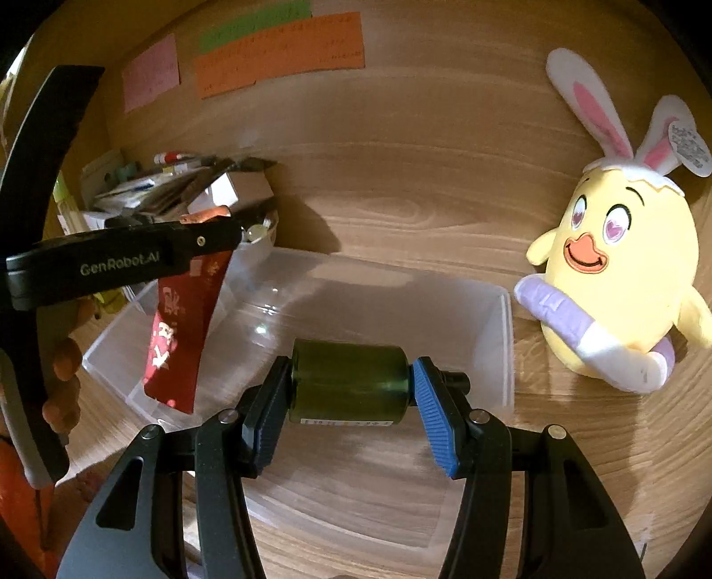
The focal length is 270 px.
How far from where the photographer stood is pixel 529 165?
0.659 feet

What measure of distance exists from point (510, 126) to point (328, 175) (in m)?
0.194

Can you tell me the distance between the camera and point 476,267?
11.42 inches

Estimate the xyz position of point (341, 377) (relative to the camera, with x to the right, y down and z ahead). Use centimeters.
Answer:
(-0.4, 3.4, 11.2)

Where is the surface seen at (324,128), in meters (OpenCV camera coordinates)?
(-0.026, -0.168, 0.240)

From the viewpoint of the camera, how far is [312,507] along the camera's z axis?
0.428 ft

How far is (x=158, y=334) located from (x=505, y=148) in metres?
0.320

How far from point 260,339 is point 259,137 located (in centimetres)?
21.9

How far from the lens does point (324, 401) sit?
0.109 metres

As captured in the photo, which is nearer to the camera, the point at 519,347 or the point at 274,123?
the point at 519,347

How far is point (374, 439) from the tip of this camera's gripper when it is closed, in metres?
0.070

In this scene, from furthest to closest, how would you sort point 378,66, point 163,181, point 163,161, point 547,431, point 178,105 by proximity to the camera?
1. point 163,161
2. point 178,105
3. point 163,181
4. point 378,66
5. point 547,431

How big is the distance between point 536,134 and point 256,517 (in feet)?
1.224

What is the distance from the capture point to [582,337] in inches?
4.77

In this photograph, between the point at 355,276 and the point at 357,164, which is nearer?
the point at 355,276

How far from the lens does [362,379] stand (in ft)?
0.370

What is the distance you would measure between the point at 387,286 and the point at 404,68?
7.77 inches

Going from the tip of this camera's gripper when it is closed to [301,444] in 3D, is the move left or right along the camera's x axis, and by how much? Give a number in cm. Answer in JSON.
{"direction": "left", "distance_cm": 3.4}

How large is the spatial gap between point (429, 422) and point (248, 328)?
0.655 ft

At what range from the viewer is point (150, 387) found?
139 mm

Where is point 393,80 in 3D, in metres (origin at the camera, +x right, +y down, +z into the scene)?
(0.038, -0.195, 0.191)

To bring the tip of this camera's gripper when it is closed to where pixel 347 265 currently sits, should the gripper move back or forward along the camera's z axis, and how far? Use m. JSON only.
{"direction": "forward", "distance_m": 0.058}

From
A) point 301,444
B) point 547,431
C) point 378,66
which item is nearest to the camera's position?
point 547,431

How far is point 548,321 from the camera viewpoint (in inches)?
5.90

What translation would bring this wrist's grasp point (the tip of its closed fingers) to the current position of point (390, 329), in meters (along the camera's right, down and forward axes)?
(0.030, -0.010, 0.085)

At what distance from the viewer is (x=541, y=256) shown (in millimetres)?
229
